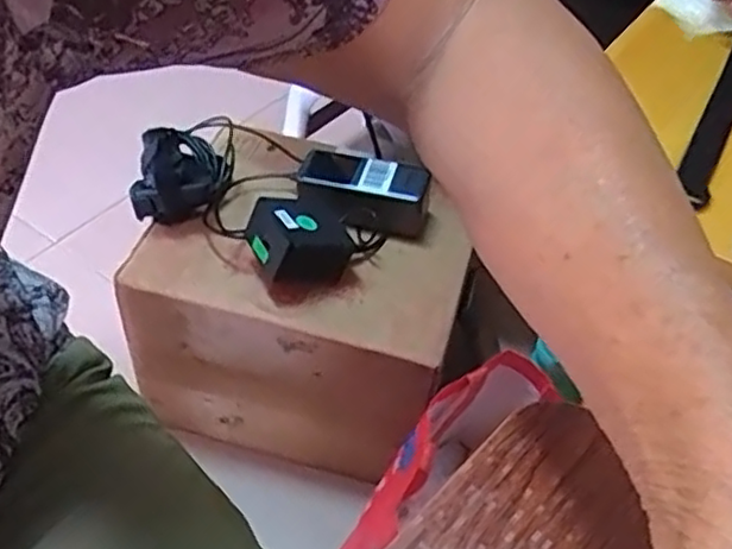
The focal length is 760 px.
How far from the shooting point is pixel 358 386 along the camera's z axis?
0.735 metres

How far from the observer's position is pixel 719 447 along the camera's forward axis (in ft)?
0.552

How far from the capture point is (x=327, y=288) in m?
0.715

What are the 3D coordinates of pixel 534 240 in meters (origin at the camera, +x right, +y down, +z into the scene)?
(0.052, -0.010, 0.232)

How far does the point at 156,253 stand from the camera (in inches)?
29.99

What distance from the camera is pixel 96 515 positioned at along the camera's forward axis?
33.2 cm

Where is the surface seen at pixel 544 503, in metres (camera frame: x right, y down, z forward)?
(0.061, 0.079, 0.260)

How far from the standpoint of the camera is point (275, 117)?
3.376ft

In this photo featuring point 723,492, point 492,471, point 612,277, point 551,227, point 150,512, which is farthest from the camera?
point 150,512

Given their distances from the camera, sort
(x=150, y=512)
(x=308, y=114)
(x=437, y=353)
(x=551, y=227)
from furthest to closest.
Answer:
(x=308, y=114) → (x=437, y=353) → (x=150, y=512) → (x=551, y=227)

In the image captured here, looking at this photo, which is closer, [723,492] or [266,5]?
[723,492]

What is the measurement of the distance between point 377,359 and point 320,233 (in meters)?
0.130

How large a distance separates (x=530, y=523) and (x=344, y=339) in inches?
17.80

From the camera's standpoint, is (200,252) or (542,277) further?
(200,252)

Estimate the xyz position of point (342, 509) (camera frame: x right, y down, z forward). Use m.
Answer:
(-0.026, 0.263, 0.848)

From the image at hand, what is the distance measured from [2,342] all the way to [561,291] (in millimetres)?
270

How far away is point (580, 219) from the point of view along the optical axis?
0.717 feet

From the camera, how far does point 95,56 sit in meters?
0.241

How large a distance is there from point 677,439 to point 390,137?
801 mm

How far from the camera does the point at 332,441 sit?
82.3cm

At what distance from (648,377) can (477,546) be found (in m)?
0.091

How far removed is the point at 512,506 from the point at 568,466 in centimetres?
3.1

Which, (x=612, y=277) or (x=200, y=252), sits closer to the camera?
(x=612, y=277)
